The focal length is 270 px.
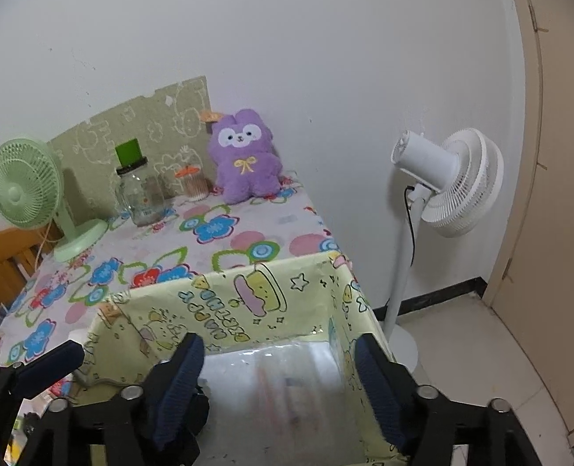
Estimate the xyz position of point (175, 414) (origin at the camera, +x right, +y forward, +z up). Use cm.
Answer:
(-3.5, 6.6, -5.6)

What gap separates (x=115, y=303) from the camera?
0.596ft

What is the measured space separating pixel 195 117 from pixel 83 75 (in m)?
0.34

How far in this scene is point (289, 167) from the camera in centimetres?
68.4

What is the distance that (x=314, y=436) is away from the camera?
15.3cm

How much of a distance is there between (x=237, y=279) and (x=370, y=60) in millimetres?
658

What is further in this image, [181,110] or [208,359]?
[181,110]

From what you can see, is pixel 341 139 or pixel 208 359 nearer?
pixel 208 359

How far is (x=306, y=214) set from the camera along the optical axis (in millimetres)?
461

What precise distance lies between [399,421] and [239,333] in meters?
0.17

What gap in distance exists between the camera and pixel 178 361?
0.08 metres

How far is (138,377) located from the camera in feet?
0.58

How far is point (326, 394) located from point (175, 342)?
0.14 m

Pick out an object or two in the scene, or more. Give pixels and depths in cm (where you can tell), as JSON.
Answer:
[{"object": "glass jar", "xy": [140, 195]}, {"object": "green desk fan", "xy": [27, 187]}, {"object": "white floor fan", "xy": [453, 182], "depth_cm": 53.6}, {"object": "purple plush bunny", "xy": [248, 160], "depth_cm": 52.6}, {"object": "yellow paper-covered box", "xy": [237, 301], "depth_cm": 19.8}]

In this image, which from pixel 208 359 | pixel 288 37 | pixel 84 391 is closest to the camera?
pixel 84 391

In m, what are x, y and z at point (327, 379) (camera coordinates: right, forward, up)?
(0.034, 0.196, -0.118)

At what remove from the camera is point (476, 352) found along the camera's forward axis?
85.2 cm

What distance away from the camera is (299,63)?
0.56 meters
